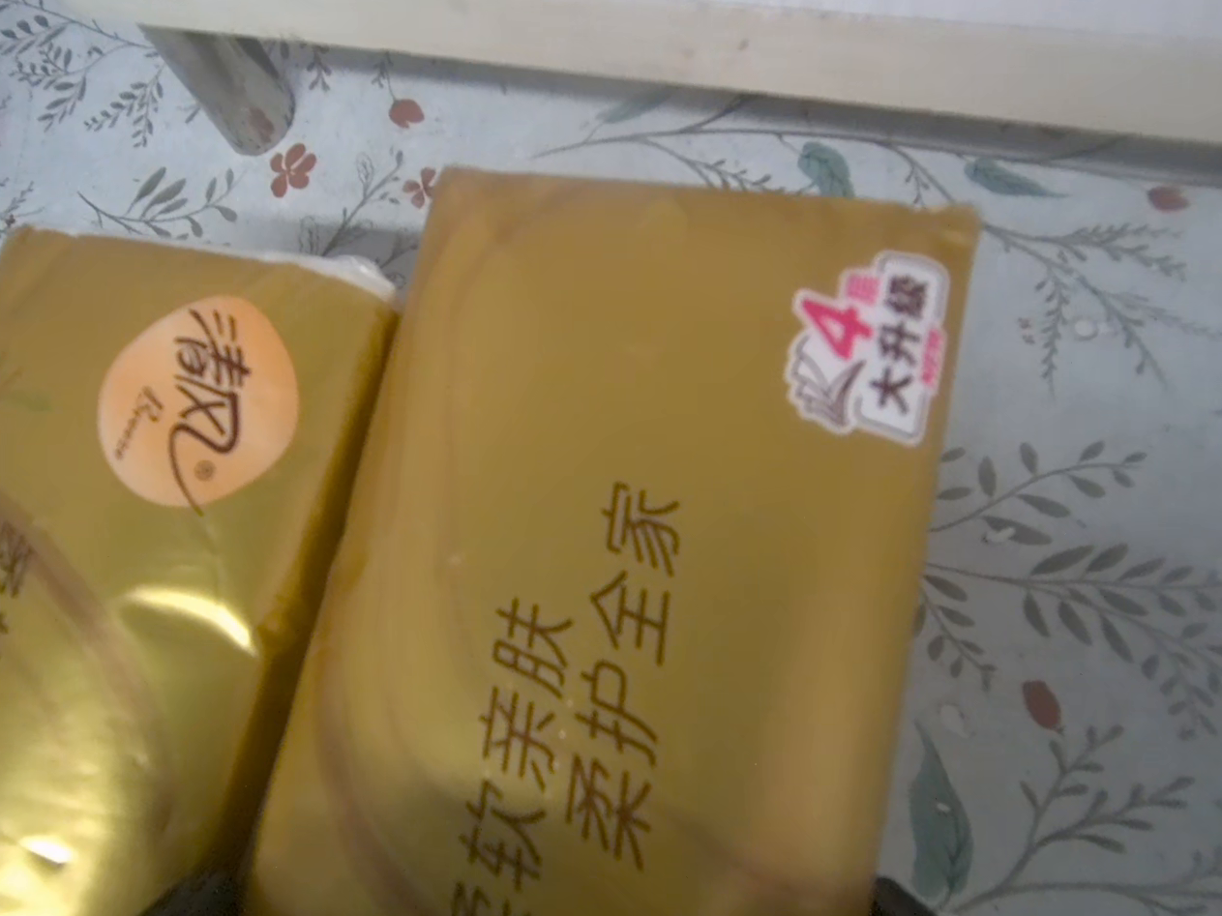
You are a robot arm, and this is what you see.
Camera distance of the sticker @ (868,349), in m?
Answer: 0.086 meters
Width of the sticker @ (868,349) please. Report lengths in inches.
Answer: 0.7 inches
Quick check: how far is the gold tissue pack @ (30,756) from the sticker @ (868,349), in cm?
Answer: 12.7 centimeters
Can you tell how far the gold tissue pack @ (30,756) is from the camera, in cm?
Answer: 9.2 centimeters
